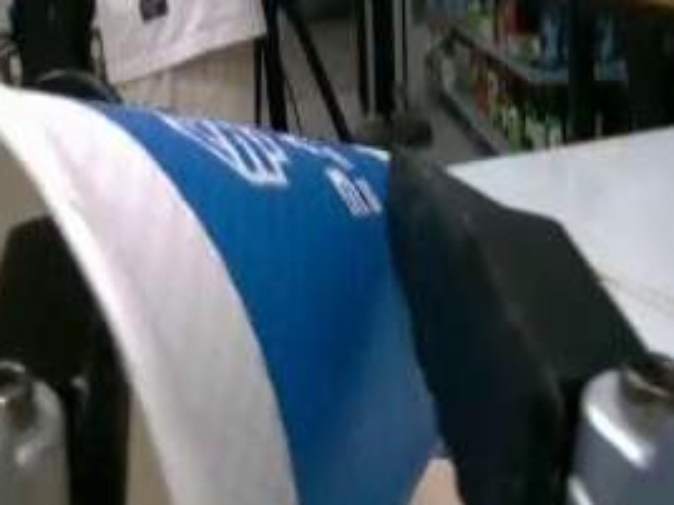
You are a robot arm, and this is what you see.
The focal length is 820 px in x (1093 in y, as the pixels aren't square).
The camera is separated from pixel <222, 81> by 1.22 m.
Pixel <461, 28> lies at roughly 3.88 m from the camera.
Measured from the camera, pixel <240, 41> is 1.20 m away.
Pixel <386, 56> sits 4.09 m from the camera.
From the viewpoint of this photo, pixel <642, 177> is 0.76 m away.
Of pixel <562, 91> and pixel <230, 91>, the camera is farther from pixel <562, 91>.
